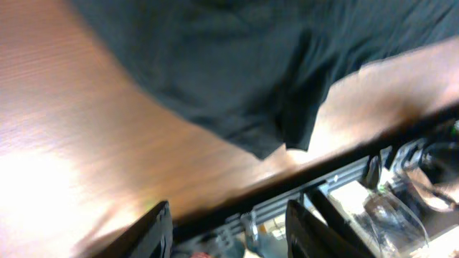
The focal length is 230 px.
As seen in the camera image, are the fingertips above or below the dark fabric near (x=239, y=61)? below
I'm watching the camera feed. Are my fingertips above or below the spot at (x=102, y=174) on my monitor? below
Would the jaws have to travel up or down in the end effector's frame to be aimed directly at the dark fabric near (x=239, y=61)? up
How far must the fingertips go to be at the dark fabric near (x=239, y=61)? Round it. 0.16 m
